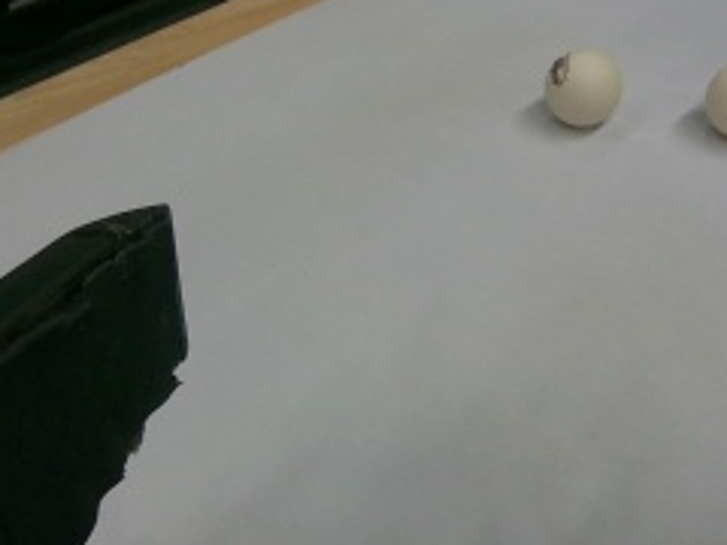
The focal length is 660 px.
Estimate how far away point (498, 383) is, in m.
0.24
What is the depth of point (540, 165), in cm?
33.3
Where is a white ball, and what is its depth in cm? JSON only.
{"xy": [586, 80], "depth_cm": 32.9}
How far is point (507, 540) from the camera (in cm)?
20.2
